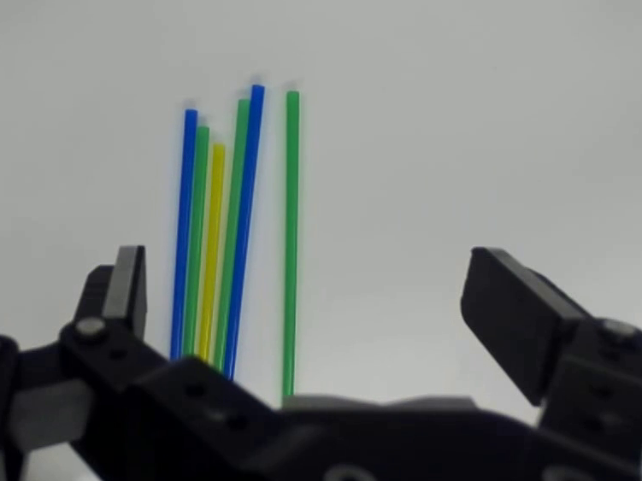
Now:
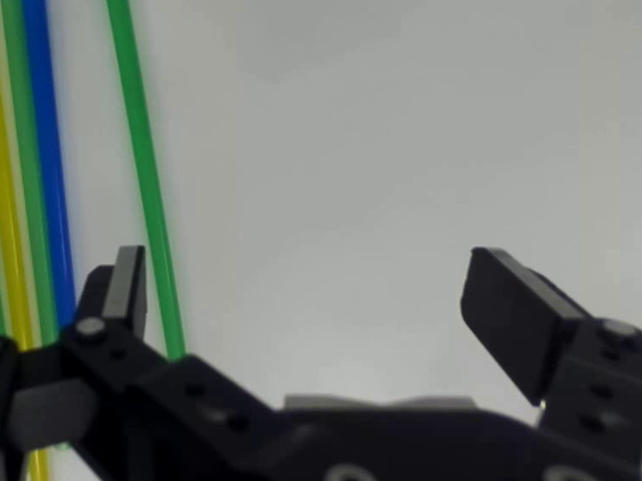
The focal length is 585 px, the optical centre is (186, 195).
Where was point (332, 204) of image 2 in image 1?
[390, 307]
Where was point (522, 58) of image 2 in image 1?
[501, 245]
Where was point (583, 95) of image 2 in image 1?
[531, 266]
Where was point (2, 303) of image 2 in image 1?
[194, 342]
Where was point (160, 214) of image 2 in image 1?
[294, 303]
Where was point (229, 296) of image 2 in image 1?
[324, 351]
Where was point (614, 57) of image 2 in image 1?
[548, 249]
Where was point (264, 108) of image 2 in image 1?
[361, 255]
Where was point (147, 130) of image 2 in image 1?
[295, 259]
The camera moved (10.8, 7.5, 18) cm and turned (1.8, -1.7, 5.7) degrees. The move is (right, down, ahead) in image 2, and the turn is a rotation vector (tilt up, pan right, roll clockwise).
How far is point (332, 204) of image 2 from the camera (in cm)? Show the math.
Same point in image 1: (390, 307)
Lens distortion: small
Corrected for the turn = (390, 307) rotated by (-1.8, 1.7, -5.7) degrees = (422, 305)
Shift in y = 305 - 204 = 101 px
Pixels from centre = 305 - 195 = 110 px
Depth = (focal length * move down - pixels from centre * move ahead) / shift = (585 * 7.5 - 110 * 18) / 101 = (4387.5 - 1980) / 101 = 2407.5 / 101 = 23.8 cm
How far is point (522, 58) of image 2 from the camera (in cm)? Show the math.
Same point in image 1: (501, 245)
Lens distortion: small
Corrected for the turn = (501, 245) rotated by (-1.8, 1.7, -5.7) degrees = (529, 231)
Shift in y = 231 - 58 = 173 px
Pixels from centre = 231 - 195 = 36 px
Depth = (focal length * move down - pixels from centre * move ahead) / shift = (585 * 7.5 - 36 * 18) / 173 = (4387.5 - 648) / 173 = 3739.5 / 173 = 21.6 cm
